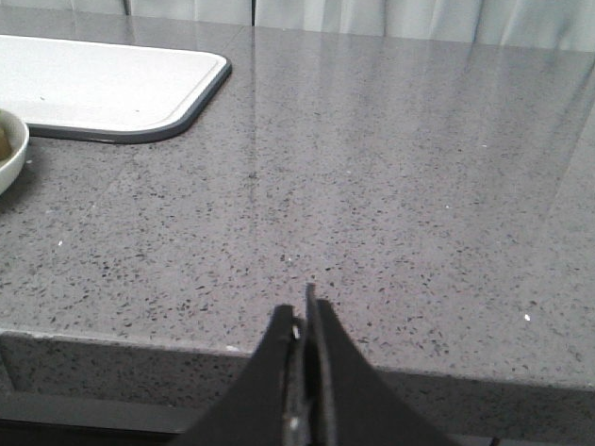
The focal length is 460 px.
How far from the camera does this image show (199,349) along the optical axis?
185 mm

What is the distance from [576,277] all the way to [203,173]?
0.727 feet

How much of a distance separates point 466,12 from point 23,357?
0.71 m

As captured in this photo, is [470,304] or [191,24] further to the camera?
[191,24]

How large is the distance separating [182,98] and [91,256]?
214mm

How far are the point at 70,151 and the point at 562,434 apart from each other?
0.32 meters

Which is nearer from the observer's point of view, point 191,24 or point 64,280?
point 64,280

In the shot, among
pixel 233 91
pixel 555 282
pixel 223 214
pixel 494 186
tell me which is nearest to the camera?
pixel 555 282

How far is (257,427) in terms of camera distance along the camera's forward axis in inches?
2.61

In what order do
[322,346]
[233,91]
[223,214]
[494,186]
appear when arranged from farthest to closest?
[233,91], [494,186], [223,214], [322,346]

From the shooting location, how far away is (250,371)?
0.272 feet

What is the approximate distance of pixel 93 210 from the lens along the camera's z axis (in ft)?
0.85

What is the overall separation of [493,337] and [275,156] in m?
0.19

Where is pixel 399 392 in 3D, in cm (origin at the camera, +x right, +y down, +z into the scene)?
(4.0, 6.7, 18.7)

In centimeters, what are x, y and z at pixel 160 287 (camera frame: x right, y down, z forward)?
(-6.2, 2.9, 21.2)

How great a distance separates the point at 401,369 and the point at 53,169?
0.24 metres

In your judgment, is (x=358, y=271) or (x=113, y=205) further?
(x=113, y=205)

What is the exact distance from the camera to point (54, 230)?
0.795ft

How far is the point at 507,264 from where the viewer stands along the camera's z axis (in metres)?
0.24

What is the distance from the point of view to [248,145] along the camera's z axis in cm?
34.7

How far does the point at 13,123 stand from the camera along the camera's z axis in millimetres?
306

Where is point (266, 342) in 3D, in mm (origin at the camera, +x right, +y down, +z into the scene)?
(-6, 24, 93)

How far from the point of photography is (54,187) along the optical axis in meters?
0.28
